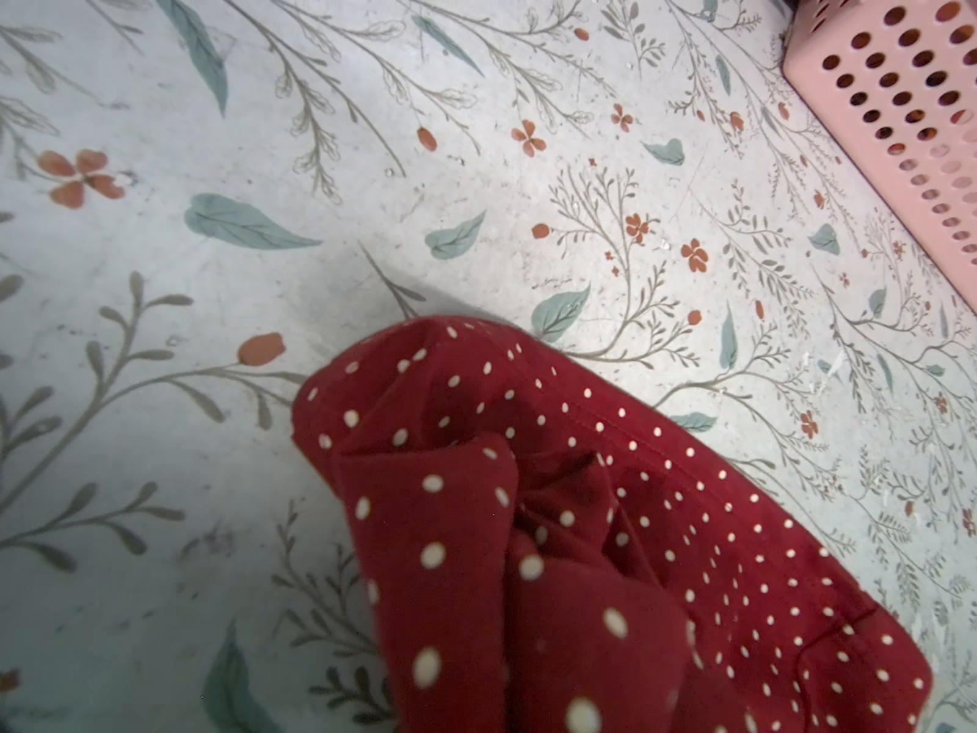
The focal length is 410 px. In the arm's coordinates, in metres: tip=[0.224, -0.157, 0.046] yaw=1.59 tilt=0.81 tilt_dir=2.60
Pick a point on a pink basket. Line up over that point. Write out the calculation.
Pink basket: pixel (952, 93)
Where the gripper would land: (467, 563)
Error right in the image ≈ 0.260 m
Error up in the image ≈ 0.214 m
Image right, in the arm's axes = (cos(yaw), sin(yaw)) = (cos(1.59), sin(1.59)) = (-0.019, 1.000)
Image up, in the arm's axes = (-sin(yaw), cos(yaw)) = (-1.000, -0.019)
Move = error right × image right + error up × image up = 0.260 × (-0.019, 1.000) + 0.214 × (-1.000, -0.019) = (-0.219, 0.256) m
Target = tip + move = (0.224, -0.157) + (-0.219, 0.256) = (0.005, 0.099) m
Distance to move = √((-0.219)² + 0.256²) = 0.337 m
Lined up before moving (within 0.02 m)? 0.337 ≥ 0.02, so no
